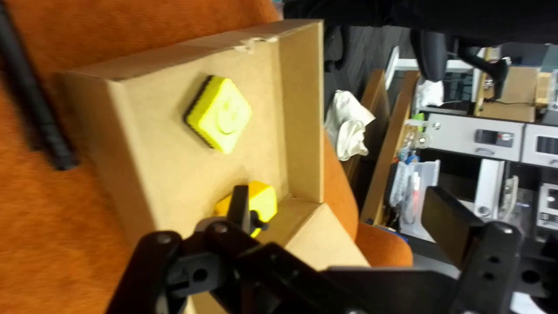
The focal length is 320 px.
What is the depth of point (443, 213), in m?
0.142
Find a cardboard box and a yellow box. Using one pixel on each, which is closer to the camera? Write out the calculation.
Cardboard box: at (301, 109), depth ≈ 38.6 cm
Yellow box: at (224, 116), depth ≈ 28.2 cm
Compare the depths: 28.2 < 38.6
Closer: yellow box
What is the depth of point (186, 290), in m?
0.113
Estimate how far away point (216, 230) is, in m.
0.112
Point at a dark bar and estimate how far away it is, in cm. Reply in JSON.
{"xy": [39, 91], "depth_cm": 16.5}
